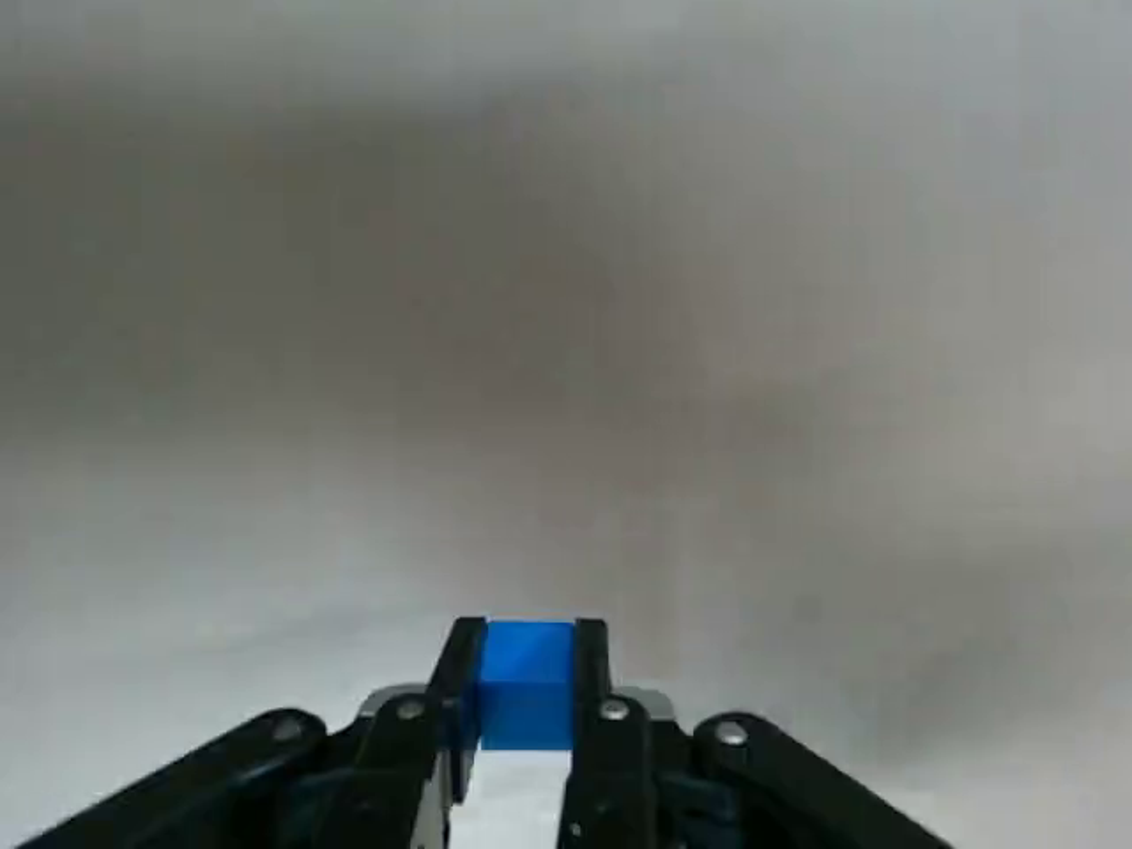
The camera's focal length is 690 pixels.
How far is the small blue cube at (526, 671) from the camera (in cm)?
13.5
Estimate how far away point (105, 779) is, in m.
0.22
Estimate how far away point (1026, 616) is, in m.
0.23
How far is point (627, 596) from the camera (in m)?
0.21
